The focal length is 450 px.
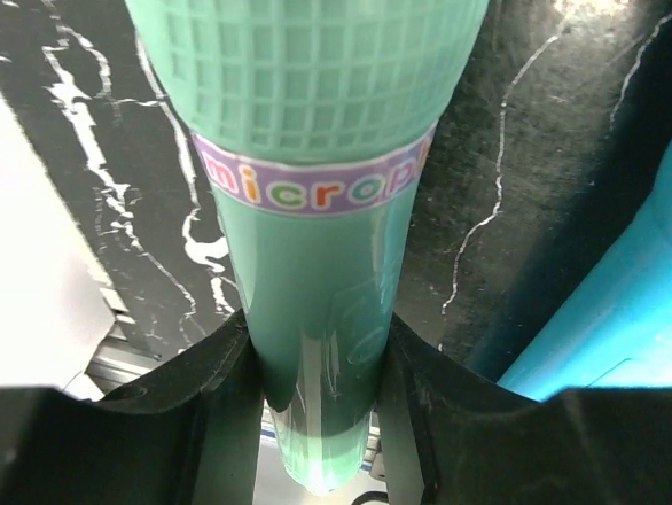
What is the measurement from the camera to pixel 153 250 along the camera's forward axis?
0.189 metres

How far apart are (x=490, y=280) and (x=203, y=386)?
10.7cm

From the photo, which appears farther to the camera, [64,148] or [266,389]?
[64,148]

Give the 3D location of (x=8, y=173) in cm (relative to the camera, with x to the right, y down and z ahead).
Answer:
(-13.0, -3.1, 17.4)

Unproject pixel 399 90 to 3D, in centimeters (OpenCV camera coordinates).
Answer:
(0.8, -2.0, 5.5)

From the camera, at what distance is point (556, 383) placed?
5.32 inches

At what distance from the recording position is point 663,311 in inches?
3.71

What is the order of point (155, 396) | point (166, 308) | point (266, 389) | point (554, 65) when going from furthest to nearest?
point (166, 308)
point (266, 389)
point (554, 65)
point (155, 396)

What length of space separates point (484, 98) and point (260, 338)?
0.076m

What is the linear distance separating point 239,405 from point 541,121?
0.095 m

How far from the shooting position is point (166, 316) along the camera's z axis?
23.3cm

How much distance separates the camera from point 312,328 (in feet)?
0.296

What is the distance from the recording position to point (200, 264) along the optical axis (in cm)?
18.9

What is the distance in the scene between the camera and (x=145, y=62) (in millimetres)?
120

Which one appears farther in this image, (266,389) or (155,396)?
(266,389)

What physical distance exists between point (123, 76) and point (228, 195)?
82 mm

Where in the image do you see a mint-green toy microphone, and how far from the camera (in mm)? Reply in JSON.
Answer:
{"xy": [312, 149], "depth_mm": 58}

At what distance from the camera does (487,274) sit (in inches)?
5.95
